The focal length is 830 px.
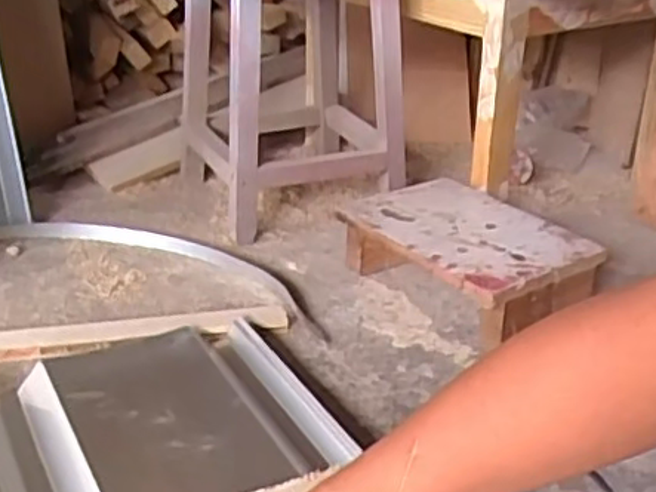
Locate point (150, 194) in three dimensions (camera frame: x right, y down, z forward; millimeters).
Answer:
(-317, -91, 1504)

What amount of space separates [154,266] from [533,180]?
2.459 ft

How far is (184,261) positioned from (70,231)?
19.9 cm

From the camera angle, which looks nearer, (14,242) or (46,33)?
(14,242)

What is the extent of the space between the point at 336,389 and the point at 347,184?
2.015ft

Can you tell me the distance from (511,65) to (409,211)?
0.888 feet

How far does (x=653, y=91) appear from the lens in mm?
1529

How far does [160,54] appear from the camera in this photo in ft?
6.188

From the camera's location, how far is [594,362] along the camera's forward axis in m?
0.398

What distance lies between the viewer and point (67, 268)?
1247mm

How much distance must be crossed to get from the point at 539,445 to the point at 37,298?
91.5 cm

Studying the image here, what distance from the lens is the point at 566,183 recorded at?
1.591 metres

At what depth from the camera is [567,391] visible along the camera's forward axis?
40.4 cm

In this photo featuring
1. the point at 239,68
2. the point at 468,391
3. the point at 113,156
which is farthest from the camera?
the point at 113,156

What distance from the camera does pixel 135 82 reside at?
194.7 centimetres

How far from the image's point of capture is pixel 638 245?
4.375 ft

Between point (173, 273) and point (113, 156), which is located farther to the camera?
point (113, 156)

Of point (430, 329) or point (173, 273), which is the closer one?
point (430, 329)

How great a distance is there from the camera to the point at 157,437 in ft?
2.772

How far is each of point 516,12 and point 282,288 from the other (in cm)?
52.0

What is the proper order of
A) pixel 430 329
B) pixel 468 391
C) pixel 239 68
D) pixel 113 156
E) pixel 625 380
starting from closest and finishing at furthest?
1. pixel 625 380
2. pixel 468 391
3. pixel 430 329
4. pixel 239 68
5. pixel 113 156

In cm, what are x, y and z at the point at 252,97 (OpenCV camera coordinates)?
(-11.7, -23.1, 130.2)

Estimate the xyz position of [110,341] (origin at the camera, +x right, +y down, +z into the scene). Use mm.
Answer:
(-267, 117, 1033)
